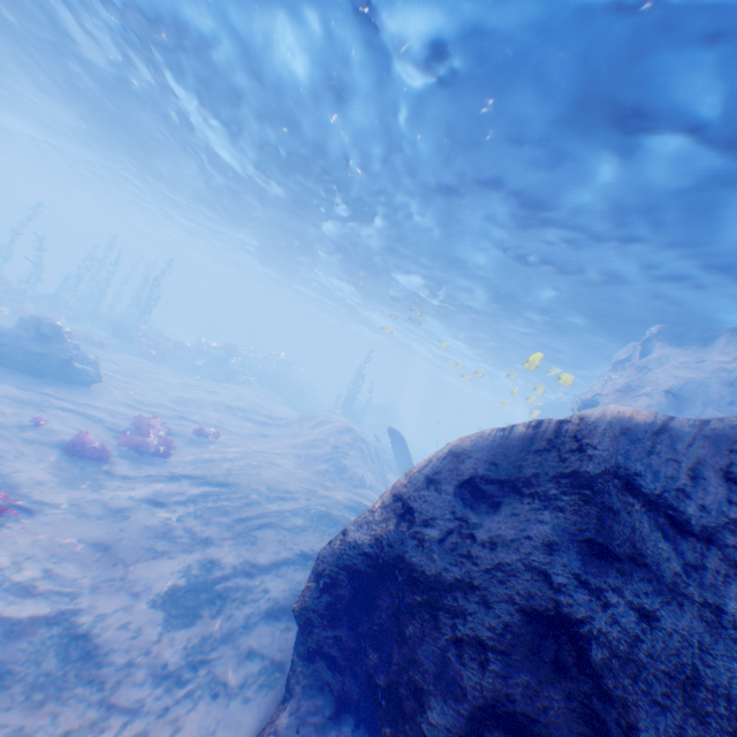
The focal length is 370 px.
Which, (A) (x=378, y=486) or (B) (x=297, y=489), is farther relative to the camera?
(A) (x=378, y=486)

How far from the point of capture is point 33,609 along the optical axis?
5.84 meters

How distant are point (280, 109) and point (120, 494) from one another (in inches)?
509

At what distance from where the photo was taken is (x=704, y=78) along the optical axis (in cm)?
630

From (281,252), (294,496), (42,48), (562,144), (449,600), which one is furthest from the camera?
(281,252)

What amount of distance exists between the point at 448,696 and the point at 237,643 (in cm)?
425

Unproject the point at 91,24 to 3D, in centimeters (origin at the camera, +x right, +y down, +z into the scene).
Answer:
(-966, -1199, 1285)

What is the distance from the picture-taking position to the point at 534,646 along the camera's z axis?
3.29 metres

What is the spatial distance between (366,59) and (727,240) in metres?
10.1

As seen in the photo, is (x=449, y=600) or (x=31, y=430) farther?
(x=31, y=430)

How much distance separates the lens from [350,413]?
113 feet

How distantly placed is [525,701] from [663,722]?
3.27 feet

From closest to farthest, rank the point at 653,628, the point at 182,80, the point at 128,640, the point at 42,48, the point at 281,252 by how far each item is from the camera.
the point at 653,628
the point at 128,640
the point at 182,80
the point at 42,48
the point at 281,252

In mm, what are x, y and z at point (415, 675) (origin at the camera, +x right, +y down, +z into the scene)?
(488, 3214, 3859)

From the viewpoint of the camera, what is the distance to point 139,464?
1170 centimetres

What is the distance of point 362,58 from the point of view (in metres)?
9.06

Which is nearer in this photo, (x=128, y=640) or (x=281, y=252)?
(x=128, y=640)

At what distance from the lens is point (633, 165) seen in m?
8.47

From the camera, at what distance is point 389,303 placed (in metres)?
31.4

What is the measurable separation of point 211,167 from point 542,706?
2451cm

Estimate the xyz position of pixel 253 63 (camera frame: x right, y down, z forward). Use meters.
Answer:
(-3.42, -9.10, 11.01)

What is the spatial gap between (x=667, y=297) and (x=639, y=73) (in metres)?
8.62

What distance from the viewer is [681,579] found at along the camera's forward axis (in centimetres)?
288
